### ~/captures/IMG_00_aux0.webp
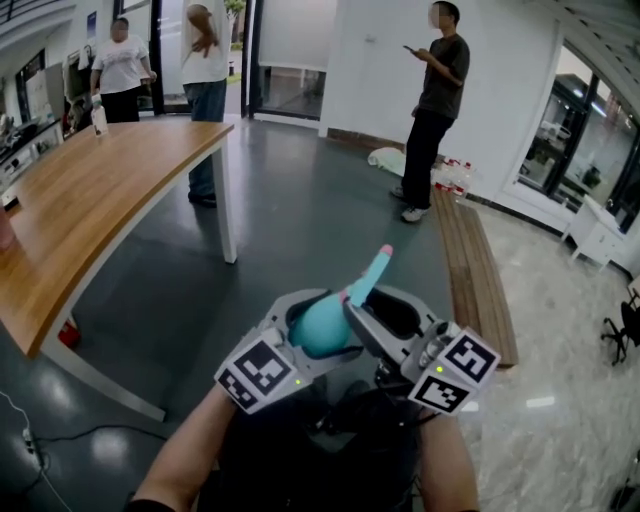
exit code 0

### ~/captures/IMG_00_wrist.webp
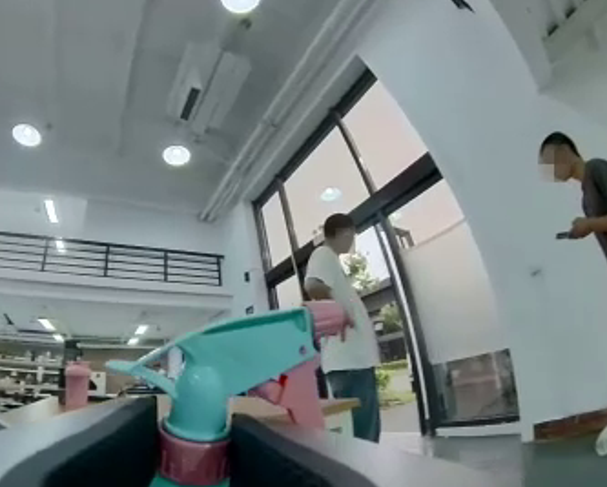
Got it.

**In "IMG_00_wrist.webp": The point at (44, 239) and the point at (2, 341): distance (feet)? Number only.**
7.4

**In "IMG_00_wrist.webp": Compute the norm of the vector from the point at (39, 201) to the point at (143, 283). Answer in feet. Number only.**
9.2

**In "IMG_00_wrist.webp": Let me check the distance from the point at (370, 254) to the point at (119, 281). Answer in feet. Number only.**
12.6

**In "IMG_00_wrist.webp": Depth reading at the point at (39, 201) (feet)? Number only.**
12.0

